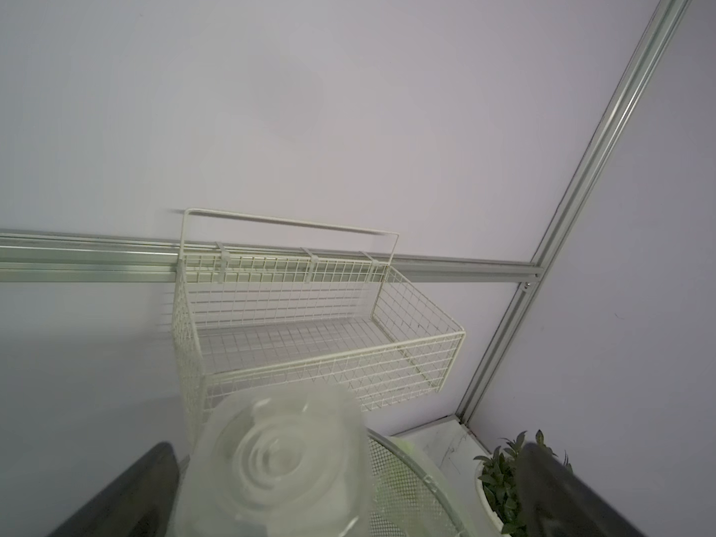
> Checking: how far is the spot at <645, 322> from my camera right now?
[A] 61 centimetres
[B] 36 centimetres
[C] 175 centimetres
[D] 103 centimetres
A
> does the spot at <509, 135> sit closer to the lens than the spot at <642, 376> does
[A] Yes
[B] No
A
> Verify: the spot at <110, 361> has smaller depth from the camera than the spot at <410, 413>.
[A] Yes
[B] No
A
> Please tell me whether the spot at <21, 500> or the spot at <121, 57> is farther from the camera.
[A] the spot at <121, 57>
[B] the spot at <21, 500>
B
> Length of the straight line joining the spot at <21, 500> and the spot at <642, 376>?
[A] 43 centimetres
[B] 92 centimetres
B
